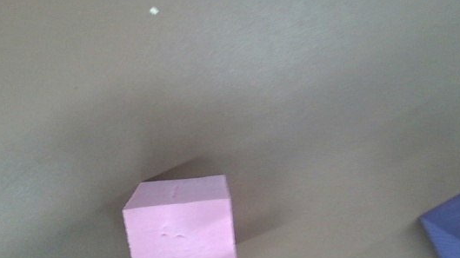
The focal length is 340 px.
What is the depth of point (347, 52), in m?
0.239
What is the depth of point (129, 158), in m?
0.248
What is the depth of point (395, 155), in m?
0.255
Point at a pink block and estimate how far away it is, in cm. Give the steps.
Pixel: (177, 220)
Opposite edges: (128, 243), (233, 231)
Apparent size = √((233 - 128)² + (243 - 231)²) = 106 px
Actual size ≈ 6.3 cm
Distance from the camera = focal length × actual size / apparent size = 340 × 6.3 / 106 = 20.2 cm
